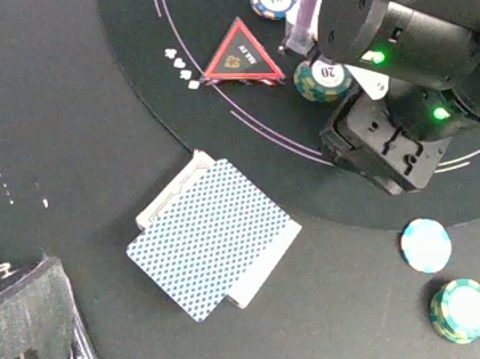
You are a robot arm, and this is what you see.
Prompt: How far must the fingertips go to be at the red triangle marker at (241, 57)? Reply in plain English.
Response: About 0.332 m from the red triangle marker at (241, 57).

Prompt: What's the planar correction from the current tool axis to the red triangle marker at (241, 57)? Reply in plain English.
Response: The in-plane displacement from the gripper axis to the red triangle marker at (241, 57) amounts to 0.054 m to the left and 0.067 m down.

